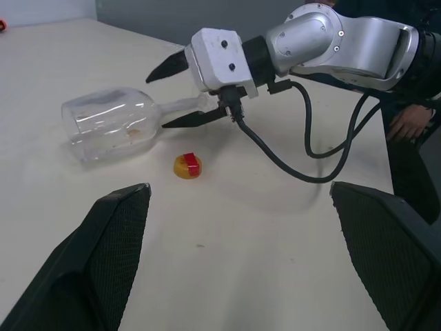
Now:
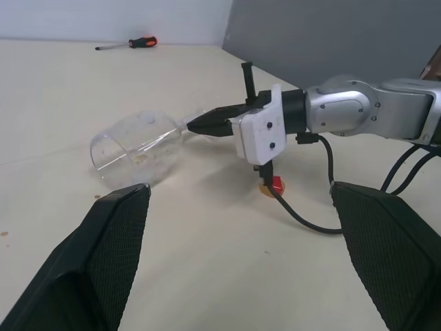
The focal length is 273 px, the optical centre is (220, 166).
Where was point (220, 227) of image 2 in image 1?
[161, 247]
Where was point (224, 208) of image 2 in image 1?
[159, 220]
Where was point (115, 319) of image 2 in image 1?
on the gripper
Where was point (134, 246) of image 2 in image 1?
on the gripper
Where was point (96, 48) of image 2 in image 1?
out of view
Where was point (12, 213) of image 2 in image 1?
out of view
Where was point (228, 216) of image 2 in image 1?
[166, 228]
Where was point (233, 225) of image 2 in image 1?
[176, 238]
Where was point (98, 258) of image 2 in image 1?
on the gripper
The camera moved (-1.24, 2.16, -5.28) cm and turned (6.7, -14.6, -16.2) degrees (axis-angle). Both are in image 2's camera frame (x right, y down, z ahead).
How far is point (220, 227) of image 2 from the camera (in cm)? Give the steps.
In image 1: (161, 247)
Lens distortion: small
Corrected for the turn = (161, 247) rotated by (-6.7, 14.6, 16.2) degrees = (205, 269)
Parallax in y = 269 - 227 = 42 px
Pixels from centre = 269 - 166 = 103 px
Depth = (focal length * move down - pixels from centre * move ahead) / parallax = (273 * 2.16 - 103 * (-5.28)) / 42 = (589.68 - (-543.84)) / 42 = 1133.52 / 42 = 27.0 cm
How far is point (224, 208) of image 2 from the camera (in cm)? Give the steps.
In image 1: (159, 220)
Lens distortion: small
Corrected for the turn = (159, 220) rotated by (-6.7, 14.6, 16.2) degrees = (211, 242)
Parallax in y = 242 - 208 = 34 px
Pixels from centre = 242 - 166 = 76 px
Depth = (focal length * move down - pixels from centre * move ahead) / parallax = (273 * 2.16 - 76 * (-5.28)) / 34 = (589.68 - (-401.28)) / 34 = 990.96 / 34 = 29.1 cm
